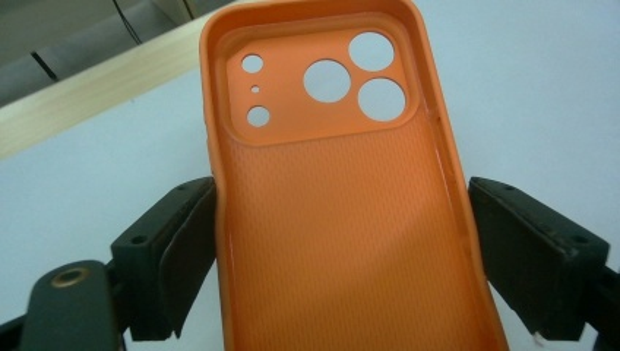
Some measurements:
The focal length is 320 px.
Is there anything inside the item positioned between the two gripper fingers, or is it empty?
It is empty.
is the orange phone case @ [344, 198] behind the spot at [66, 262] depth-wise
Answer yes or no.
No.
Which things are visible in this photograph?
An orange phone case, two dark gripper fingers, a white surface and a light wooden edge are visible.
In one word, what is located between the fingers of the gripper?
Case
